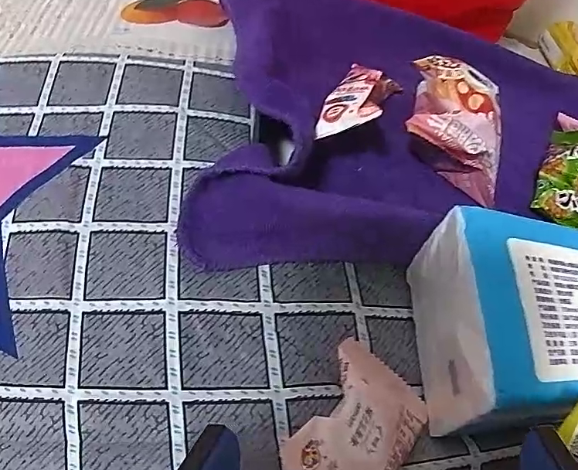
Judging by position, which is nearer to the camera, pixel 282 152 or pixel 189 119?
pixel 282 152

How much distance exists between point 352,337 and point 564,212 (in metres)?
0.175

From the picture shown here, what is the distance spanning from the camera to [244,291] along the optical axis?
8.26 inches

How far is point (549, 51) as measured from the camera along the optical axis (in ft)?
1.459

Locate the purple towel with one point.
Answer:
(343, 189)

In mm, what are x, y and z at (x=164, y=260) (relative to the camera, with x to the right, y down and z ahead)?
(-56, 10, 208)

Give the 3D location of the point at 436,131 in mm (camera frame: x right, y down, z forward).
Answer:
(76, -57, 242)

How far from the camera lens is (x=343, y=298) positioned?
0.712 ft

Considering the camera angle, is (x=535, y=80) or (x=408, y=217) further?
(x=535, y=80)

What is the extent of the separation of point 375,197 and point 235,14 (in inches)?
6.34

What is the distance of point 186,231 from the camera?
0.204 metres

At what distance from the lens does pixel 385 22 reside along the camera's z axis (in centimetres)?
32.7

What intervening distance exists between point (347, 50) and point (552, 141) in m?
0.166

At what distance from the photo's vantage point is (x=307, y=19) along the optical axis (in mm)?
313

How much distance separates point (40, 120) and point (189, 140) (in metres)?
0.090

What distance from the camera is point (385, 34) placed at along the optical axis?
328mm

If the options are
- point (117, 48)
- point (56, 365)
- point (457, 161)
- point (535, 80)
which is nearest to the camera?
point (56, 365)

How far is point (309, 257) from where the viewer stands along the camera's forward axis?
0.726 feet

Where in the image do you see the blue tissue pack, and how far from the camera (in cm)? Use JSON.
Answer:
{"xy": [551, 320], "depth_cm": 16.7}
